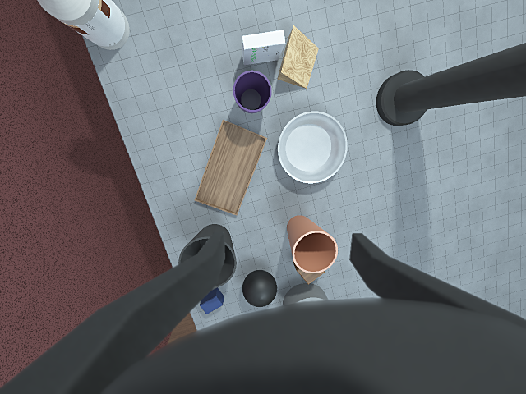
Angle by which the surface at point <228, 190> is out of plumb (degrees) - 90°
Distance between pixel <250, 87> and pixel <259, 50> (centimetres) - 6.5 cm
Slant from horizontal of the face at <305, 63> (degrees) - 39°
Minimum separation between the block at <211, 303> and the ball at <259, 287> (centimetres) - 4.7 cm
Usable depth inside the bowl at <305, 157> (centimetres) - 2.8 cm
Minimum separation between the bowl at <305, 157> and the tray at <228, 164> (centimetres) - 2.2 cm
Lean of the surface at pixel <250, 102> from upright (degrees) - 90°
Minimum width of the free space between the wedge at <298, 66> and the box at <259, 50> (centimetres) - 0.7 cm
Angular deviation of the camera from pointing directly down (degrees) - 14°
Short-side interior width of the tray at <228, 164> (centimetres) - 7.7 cm
